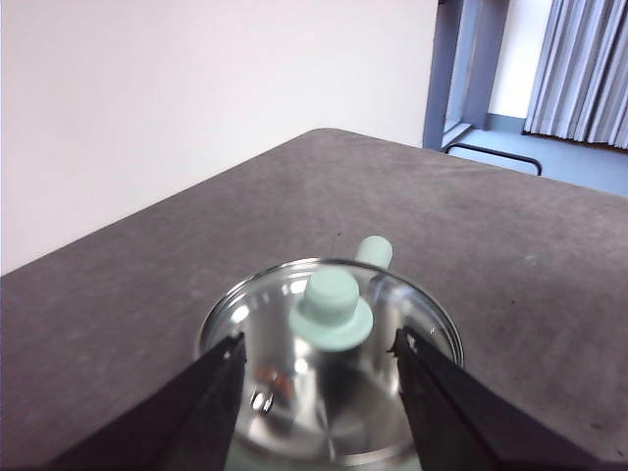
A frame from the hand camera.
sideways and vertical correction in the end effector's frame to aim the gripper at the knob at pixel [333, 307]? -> 6 mm right; 52 mm down
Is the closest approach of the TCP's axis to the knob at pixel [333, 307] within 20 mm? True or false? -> False
